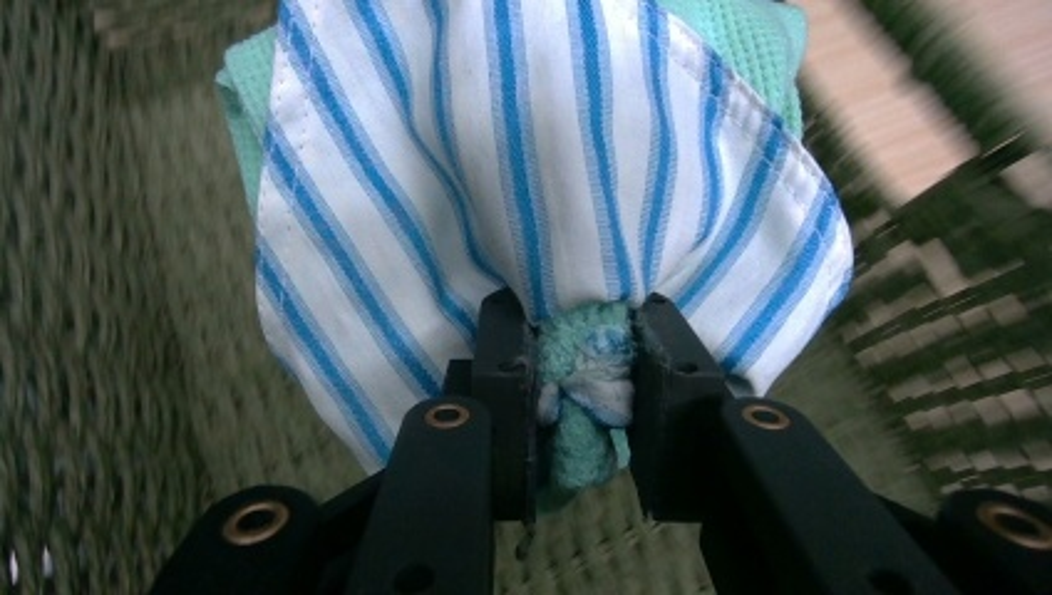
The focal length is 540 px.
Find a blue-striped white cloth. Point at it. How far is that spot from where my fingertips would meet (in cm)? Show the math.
Where the fingertips would meet: pixel (572, 333), depth ≈ 11.4 cm
Blue-striped white cloth: pixel (524, 145), depth ≈ 8.6 cm
Ahead = object depth − fingertip depth = 8.6 − 11.4 = -2.8 cm
Right of the fingertips ≈ -1.0 cm
Down from the fingertips ≈ -3.2 cm
Straight-line distance = √(ahead² + right² + down²) = √((-2.8)² + (-1.0)² + (-3.2)²) = 4.4 cm
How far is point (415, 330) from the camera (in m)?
0.100
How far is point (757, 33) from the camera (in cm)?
10.3
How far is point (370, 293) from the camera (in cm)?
9.9
